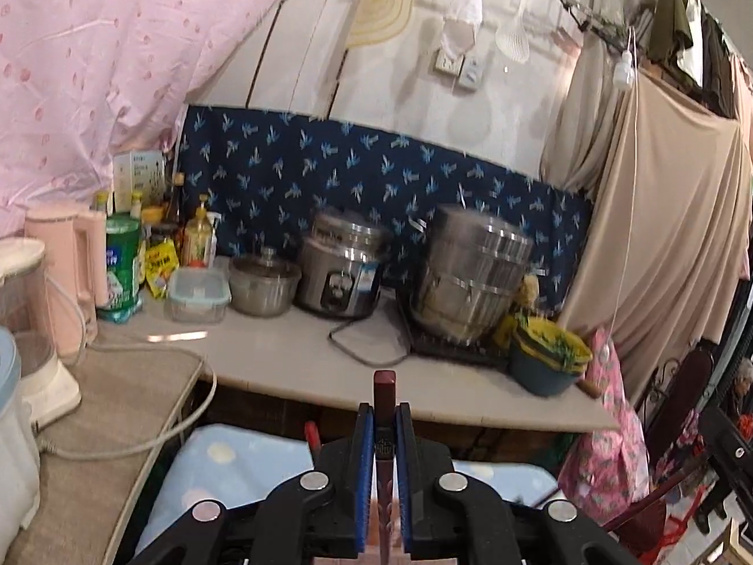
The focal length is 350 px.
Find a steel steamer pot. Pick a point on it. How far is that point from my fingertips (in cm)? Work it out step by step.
Where the fingertips would meet: pixel (383, 411), depth ≈ 13.1 cm
Steel steamer pot: pixel (476, 260), depth ≈ 78.9 cm
Ahead = object depth − fingertip depth = 78.9 − 13.1 = 65.8 cm
Right of the fingertips ≈ 21.4 cm
Down from the fingertips ≈ -17.3 cm
Distance = √(ahead² + right² + down²) = √(65.8² + 21.4² + (-17.3)²) = 71.3 cm
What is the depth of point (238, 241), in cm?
111.2
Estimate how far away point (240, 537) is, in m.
0.060
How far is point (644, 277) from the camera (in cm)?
107.3
